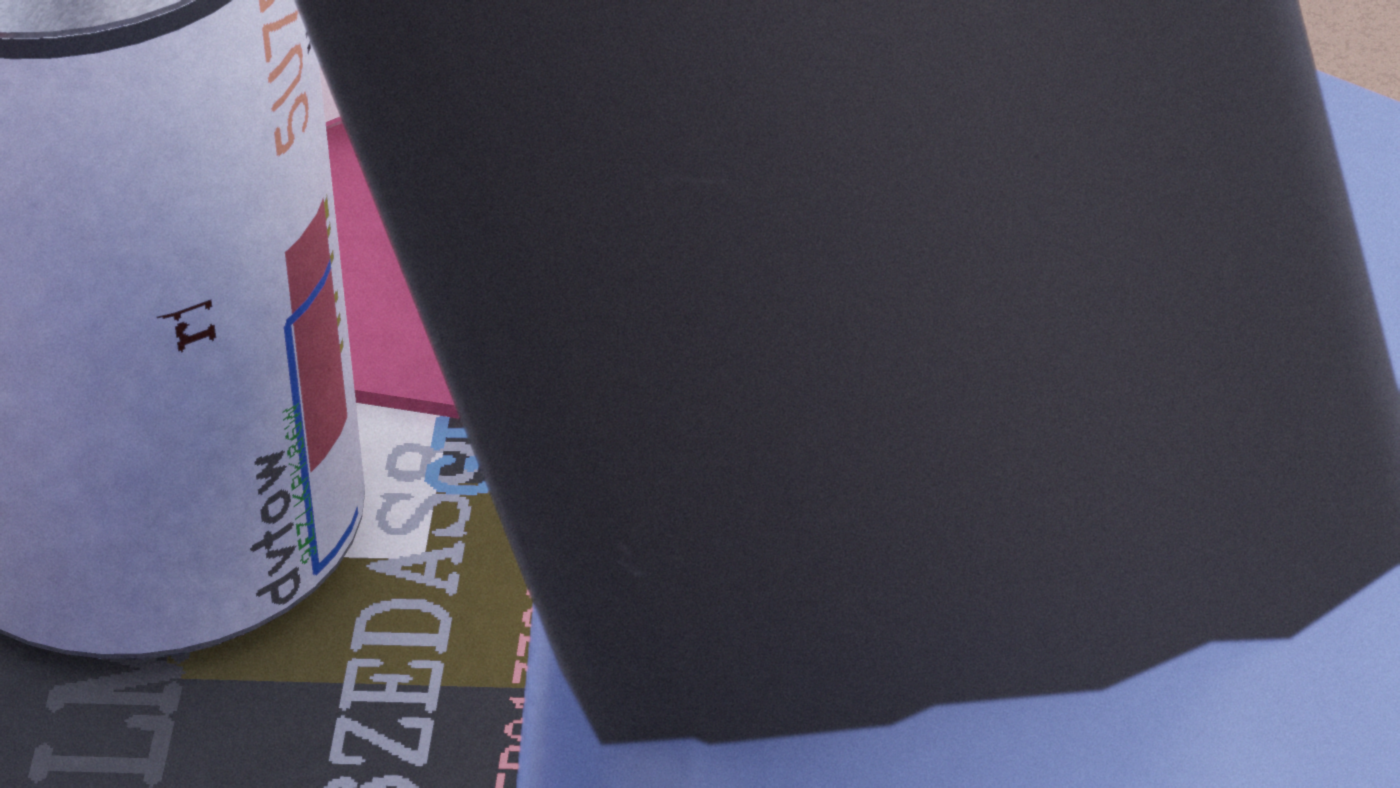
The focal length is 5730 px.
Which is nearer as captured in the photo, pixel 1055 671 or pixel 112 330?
pixel 1055 671

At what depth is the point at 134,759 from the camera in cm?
82.5

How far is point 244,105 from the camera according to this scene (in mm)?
784

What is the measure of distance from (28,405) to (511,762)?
0.09 meters

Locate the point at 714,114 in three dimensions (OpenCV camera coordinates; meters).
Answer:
(0.001, -0.021, 0.431)

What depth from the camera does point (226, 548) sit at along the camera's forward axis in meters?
0.83

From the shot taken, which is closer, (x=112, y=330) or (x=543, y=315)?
(x=543, y=315)

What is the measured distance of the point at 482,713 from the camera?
0.83 m

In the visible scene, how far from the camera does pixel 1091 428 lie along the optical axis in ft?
1.50

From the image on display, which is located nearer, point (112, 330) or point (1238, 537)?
point (1238, 537)

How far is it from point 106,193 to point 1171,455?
34.1 centimetres

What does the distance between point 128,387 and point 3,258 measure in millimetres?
28

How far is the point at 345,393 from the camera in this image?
0.84 m

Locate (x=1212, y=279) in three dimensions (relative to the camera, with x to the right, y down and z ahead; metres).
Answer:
(0.041, -0.009, 0.458)

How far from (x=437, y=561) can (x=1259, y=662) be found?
1.275ft

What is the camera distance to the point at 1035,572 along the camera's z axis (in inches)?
18.19

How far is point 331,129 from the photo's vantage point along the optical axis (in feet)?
3.06

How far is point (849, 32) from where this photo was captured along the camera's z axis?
42.7 centimetres

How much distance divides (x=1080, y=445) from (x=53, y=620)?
39.7cm

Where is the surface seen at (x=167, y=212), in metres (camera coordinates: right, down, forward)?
(-0.073, -0.025, 0.785)
